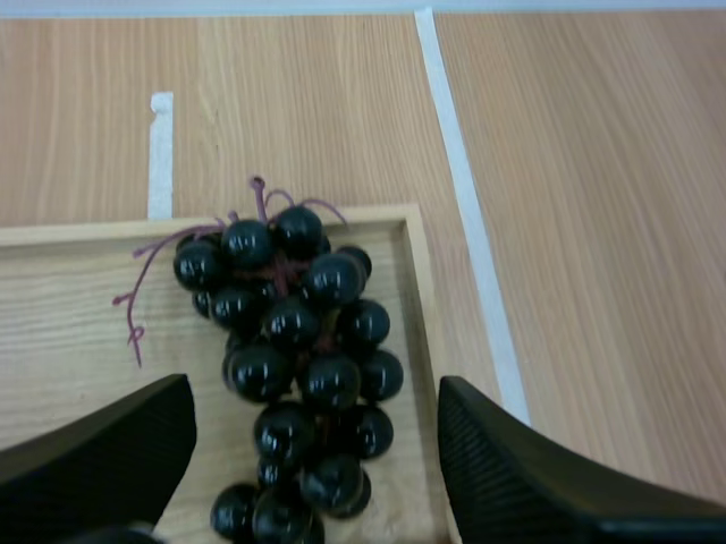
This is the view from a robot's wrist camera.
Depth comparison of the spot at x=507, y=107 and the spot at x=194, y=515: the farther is the spot at x=507, y=107.
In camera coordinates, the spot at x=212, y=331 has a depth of 203 mm.
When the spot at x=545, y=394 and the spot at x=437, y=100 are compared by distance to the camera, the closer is the spot at x=545, y=394.
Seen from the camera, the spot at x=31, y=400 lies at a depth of 186 mm.
